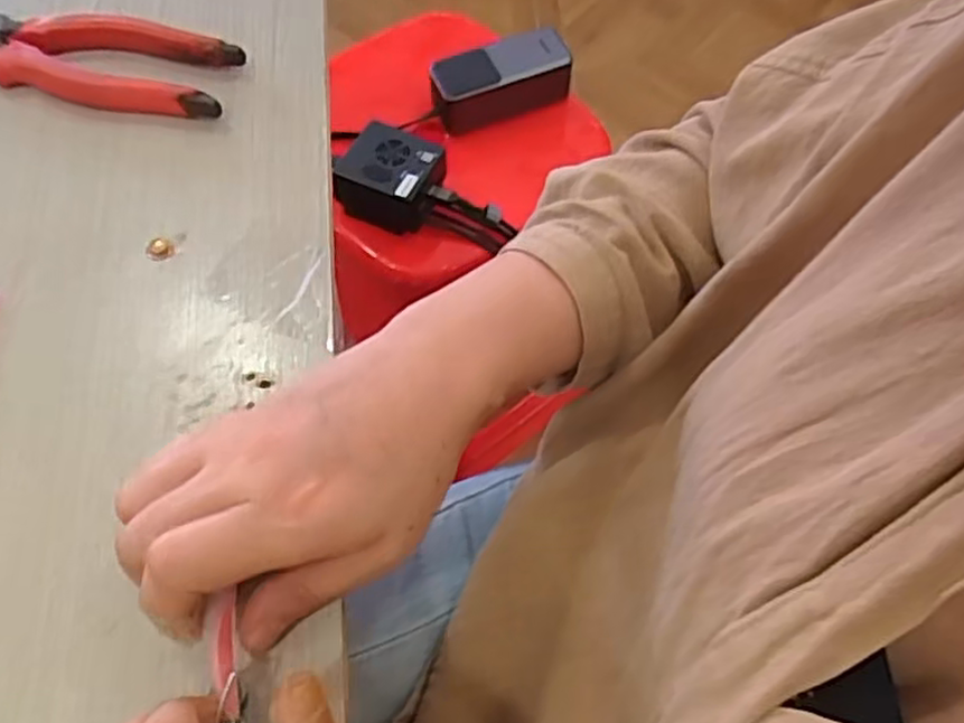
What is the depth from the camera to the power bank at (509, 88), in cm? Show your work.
Edge pixels: (433, 102), (572, 56)
Physical size across the line of sight ≈ 13.4 cm
Size in the image = √((572 - 433)² + (102 - 56)²) = 146 px
Focal length ≈ 780 px
Distance from the camera = focal length · physical size / size in the image = 780 · 13.4 / 146 = 71.6 cm
